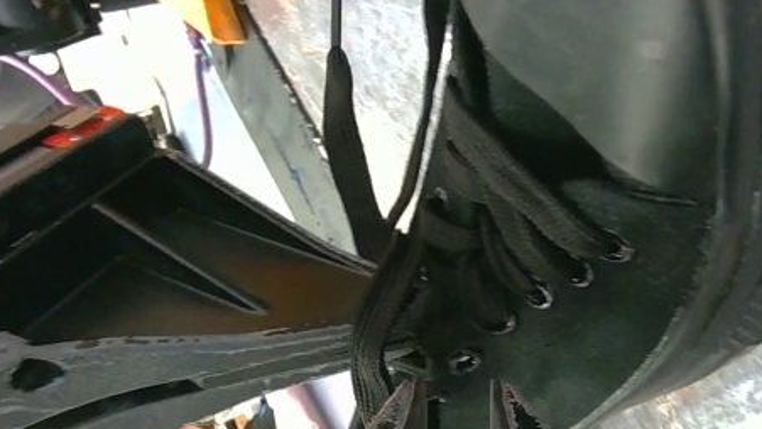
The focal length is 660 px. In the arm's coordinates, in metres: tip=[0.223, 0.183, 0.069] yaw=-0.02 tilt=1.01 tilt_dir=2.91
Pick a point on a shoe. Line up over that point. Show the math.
Shoe: at (674, 88)
Where the gripper would land: (550, 356)
Offset right in the image ≈ 0.029 m
Offset up in the image ≈ 0.078 m
Image right, in the arm's axes = (cos(yaw), sin(yaw)) = (cos(-0.02), sin(-0.02)) = (1.000, -0.020)
Image up, in the arm's axes = (-sin(yaw), cos(yaw)) = (0.020, 1.000)
Move = offset right × image right + offset up × image up = 0.029 × (1.000, -0.020) + 0.078 × (0.020, 1.000) = (0.031, 0.077) m
Goal = tip + move = (0.223, 0.183) + (0.031, 0.077) = (0.254, 0.260) m
Distance to move = √(0.031² + 0.077²) = 0.083 m
Lined up already (within 0.02 m)? 0.083 ≥ 0.02, so no
